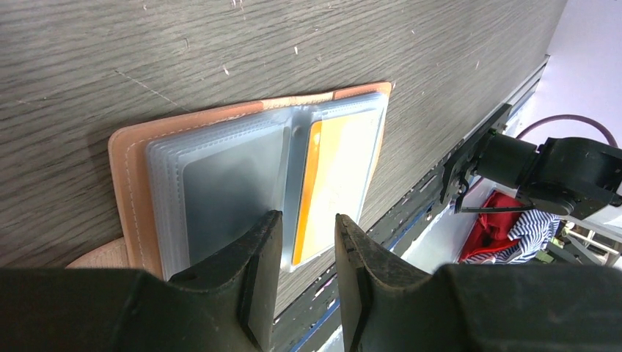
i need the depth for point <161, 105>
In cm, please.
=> 10.1 cm
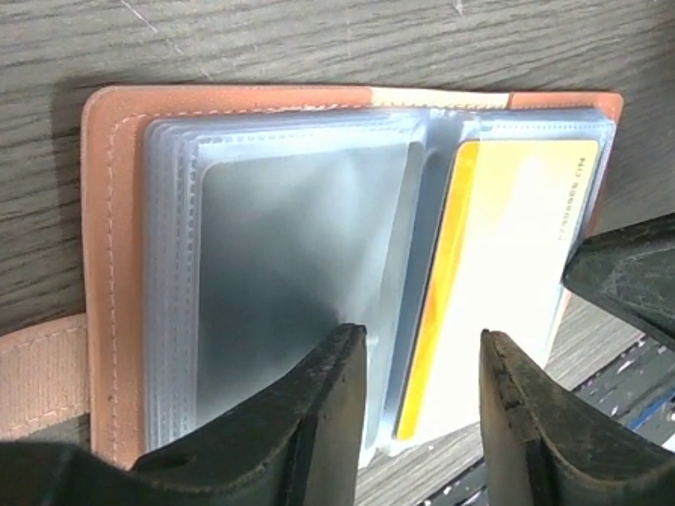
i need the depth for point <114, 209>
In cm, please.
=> 11.7 cm
